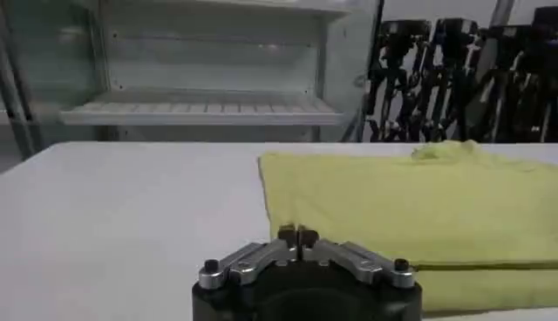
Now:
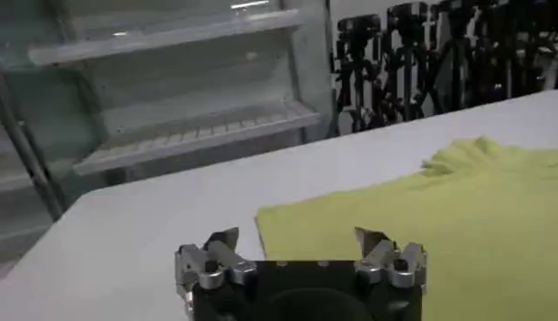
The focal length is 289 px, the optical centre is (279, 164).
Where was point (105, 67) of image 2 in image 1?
[121, 14]
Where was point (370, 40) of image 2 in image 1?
[413, 49]
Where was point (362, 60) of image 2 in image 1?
[398, 69]
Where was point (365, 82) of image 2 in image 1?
[397, 93]
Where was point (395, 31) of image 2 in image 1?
[439, 47]
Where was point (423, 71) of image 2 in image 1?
[456, 96]
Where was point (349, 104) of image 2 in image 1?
[371, 113]
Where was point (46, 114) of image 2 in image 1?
[41, 47]
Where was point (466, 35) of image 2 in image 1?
[512, 68]
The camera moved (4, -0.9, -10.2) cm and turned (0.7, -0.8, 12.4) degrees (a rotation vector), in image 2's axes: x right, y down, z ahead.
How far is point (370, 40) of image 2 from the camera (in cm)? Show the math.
In image 1: (413, 49)
Lens distortion: small
Without the rotation = (413, 49) rotated by (-0.7, 0.8, -12.4) degrees = (390, 26)
Parallax in x = 390 - 370 = 20 px
Pixels from centre = 390 - 279 = 111 px
Depth = (focal length · move right - pixels from centre · move ahead) / parallax = (289 · 4 - 111 · (-10.2)) / 20 = (1156 - (-1132.2)) / 20 = 2288.2 / 20 = 114.4 cm
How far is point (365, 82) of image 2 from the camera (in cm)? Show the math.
In image 1: (397, 93)
Lens distortion: small
Without the rotation = (397, 93) rotated by (-0.7, 0.8, -12.4) degrees = (384, 72)
Parallax in x = 384 - 365 = 19 px
Pixels from centre = 384 - 279 = 105 px
Depth = (focal length · move right - pixels from centre · move ahead) / parallax = (289 · 4 - 105 · (-10.2)) / 19 = (1156 - (-1071)) / 19 = 2227 / 19 = 117.2 cm
